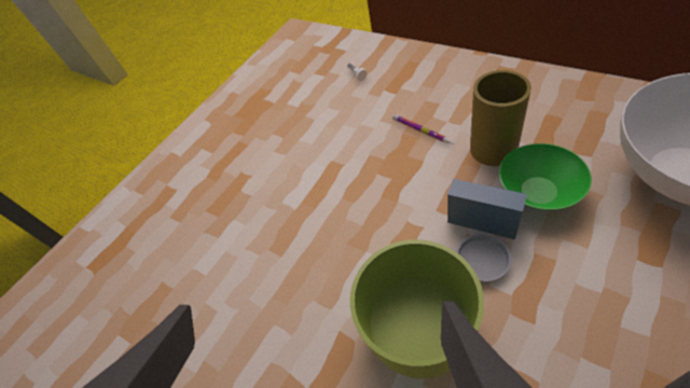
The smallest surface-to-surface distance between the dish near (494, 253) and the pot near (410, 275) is 18 millimetres.
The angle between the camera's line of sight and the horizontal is 52°.
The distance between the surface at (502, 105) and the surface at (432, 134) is 128 millimetres.
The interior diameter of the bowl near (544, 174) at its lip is 90 millimetres.
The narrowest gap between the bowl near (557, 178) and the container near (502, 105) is 6 millimetres.
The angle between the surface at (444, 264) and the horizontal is 85°.
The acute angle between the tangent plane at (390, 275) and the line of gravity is 6°.
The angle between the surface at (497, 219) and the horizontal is 90°.
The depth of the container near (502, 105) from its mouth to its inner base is 93 millimetres.
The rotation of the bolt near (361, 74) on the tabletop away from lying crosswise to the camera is 56°.
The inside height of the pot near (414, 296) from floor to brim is 61 millimetres.
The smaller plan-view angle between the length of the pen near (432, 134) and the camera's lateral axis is 42°.
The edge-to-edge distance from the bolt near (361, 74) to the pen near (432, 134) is 103 millimetres.
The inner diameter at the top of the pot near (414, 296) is 106 millimetres.
